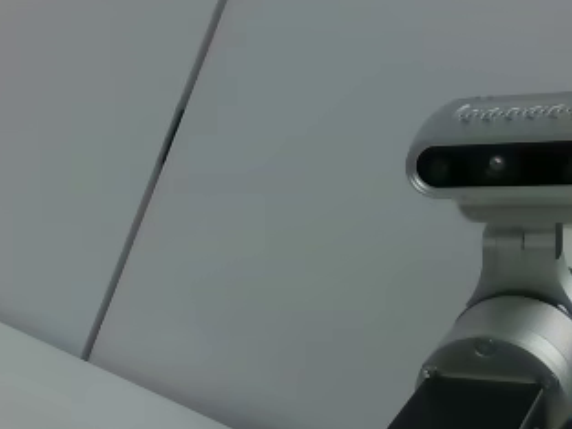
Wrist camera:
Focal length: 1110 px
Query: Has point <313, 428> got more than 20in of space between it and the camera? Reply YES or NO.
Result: YES.
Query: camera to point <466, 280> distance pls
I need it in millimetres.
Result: Estimated at 800mm.
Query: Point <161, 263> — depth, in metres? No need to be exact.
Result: Maybe 0.83m.
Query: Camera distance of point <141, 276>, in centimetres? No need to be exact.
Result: I'd say 83cm.
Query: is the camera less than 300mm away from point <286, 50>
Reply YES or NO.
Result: NO.
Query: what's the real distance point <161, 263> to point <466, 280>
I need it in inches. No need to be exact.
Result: approx 9in
